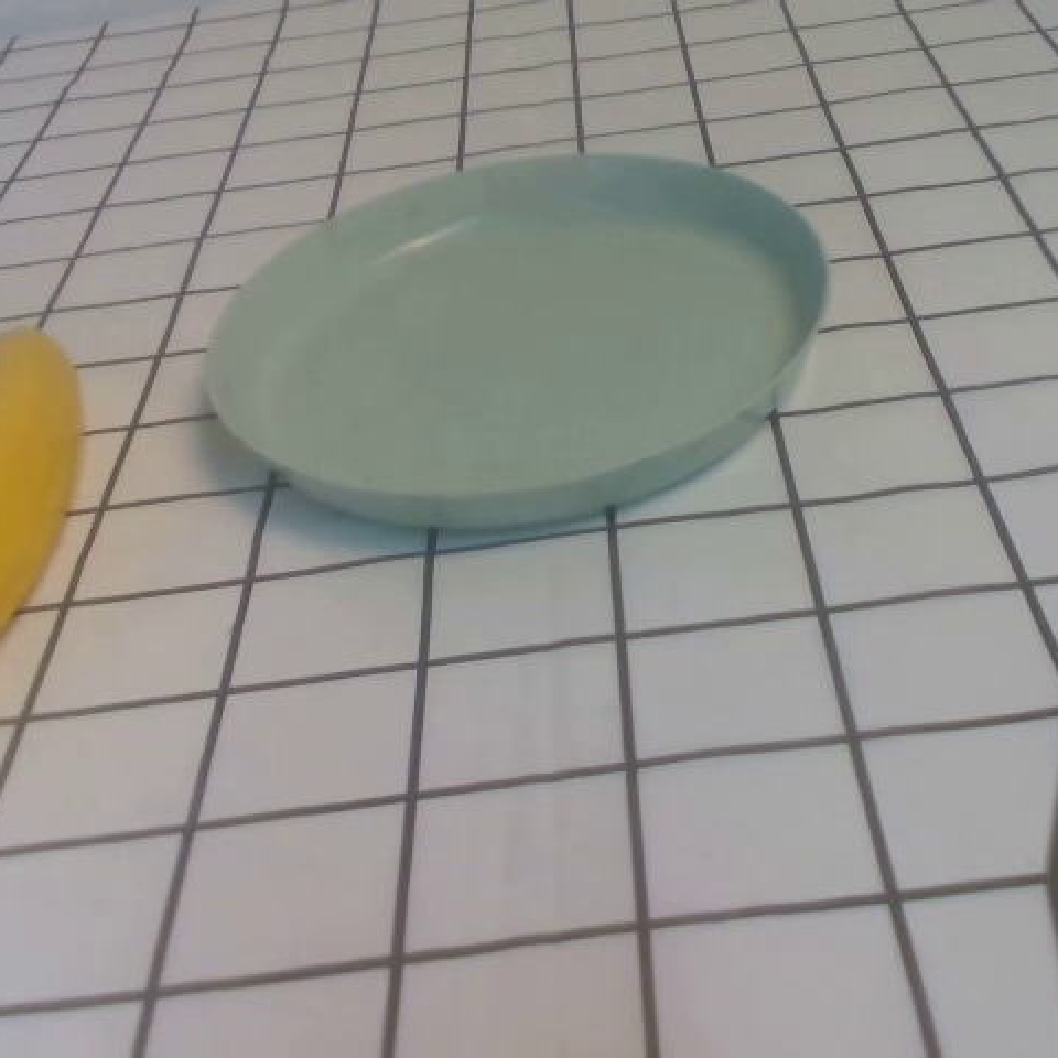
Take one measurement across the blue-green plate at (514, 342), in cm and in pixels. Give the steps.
Physical span ≈ 18.3 cm
Opposite edges: (207, 385), (823, 303)
Span in pixels = sqrt((823 - 207)^2 + (385 - 303)^2) = 621 px
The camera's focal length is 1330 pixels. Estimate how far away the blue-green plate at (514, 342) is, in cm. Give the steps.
Depth = focal length * physical span / span in pixels = 1330 * 18.3 / 621 = 39.2 cm
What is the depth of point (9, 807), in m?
0.307
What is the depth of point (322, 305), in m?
0.443
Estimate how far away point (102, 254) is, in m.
0.509
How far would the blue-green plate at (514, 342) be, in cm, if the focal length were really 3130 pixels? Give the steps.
Depth = focal length * physical span / span in pixels = 3130 * 18.3 / 621 = 92.2 cm
